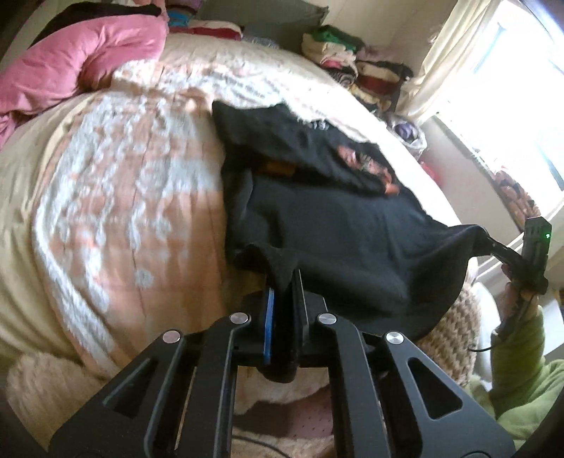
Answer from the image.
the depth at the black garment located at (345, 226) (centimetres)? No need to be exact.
Roughly 27 cm.
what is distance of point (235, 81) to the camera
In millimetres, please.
Roughly 476 mm.
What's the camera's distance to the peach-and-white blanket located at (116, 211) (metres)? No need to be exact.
Roughly 0.16 m.
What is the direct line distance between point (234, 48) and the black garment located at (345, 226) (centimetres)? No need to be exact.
Roughly 127 cm.
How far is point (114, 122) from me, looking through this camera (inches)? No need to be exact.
Roughly 9 in.
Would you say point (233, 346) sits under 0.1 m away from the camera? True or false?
True.
